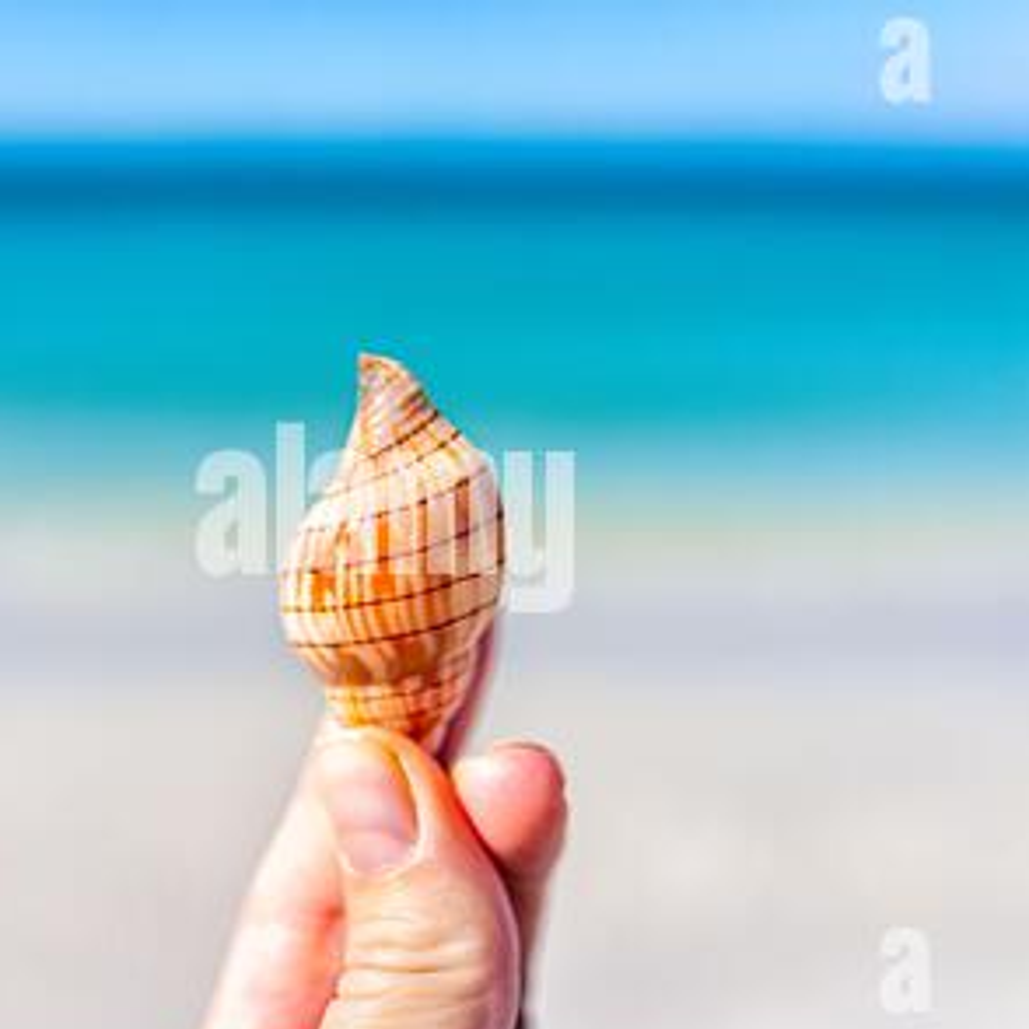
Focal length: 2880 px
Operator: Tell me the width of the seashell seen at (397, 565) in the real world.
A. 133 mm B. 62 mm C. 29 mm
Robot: C
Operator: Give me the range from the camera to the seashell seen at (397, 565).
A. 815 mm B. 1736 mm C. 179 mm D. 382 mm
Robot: D
